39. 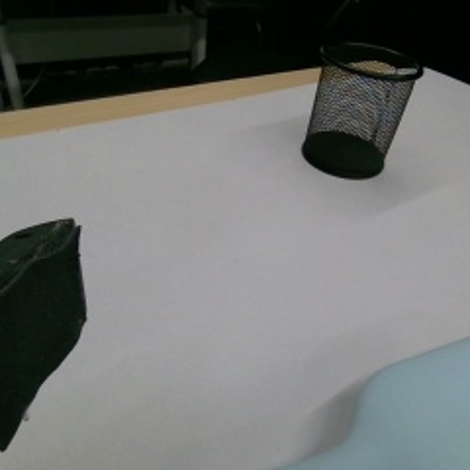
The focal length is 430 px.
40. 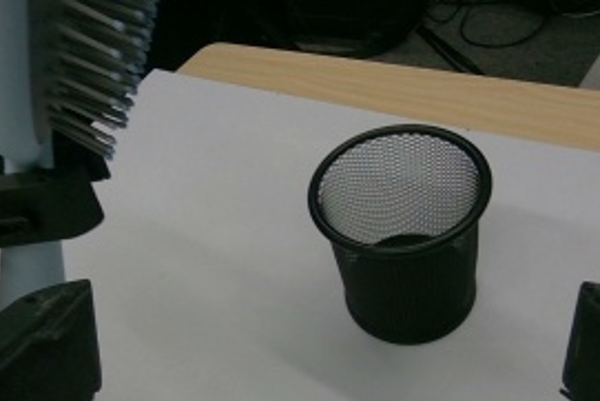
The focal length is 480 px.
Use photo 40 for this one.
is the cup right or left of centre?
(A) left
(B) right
B
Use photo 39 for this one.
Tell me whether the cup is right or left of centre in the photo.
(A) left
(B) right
B
